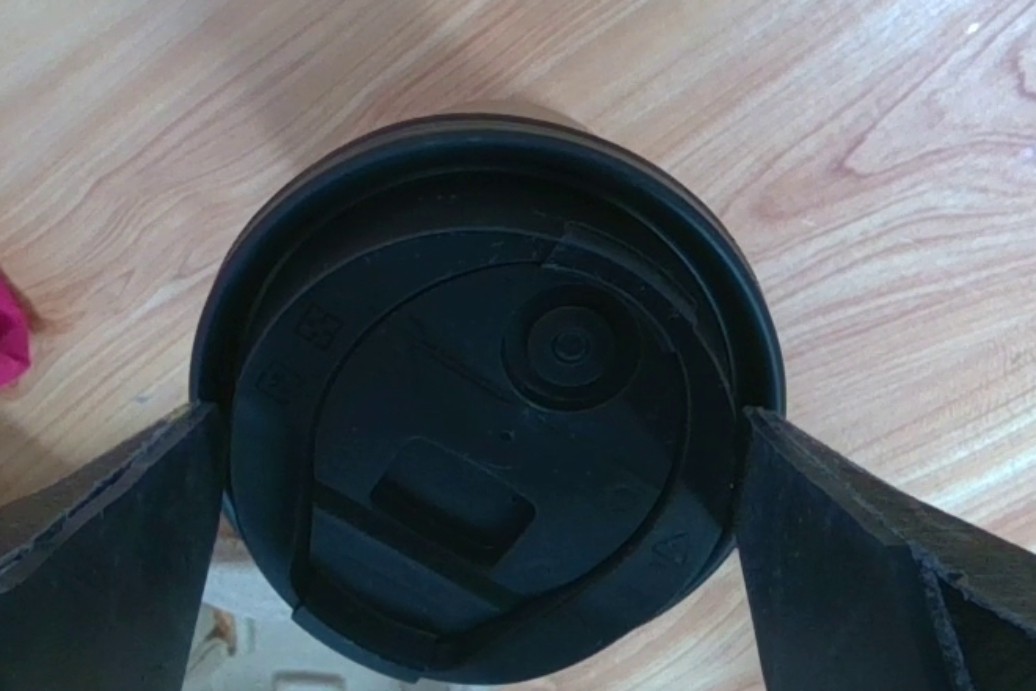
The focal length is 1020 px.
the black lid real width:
8.1 centimetres.
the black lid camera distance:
13.3 centimetres.
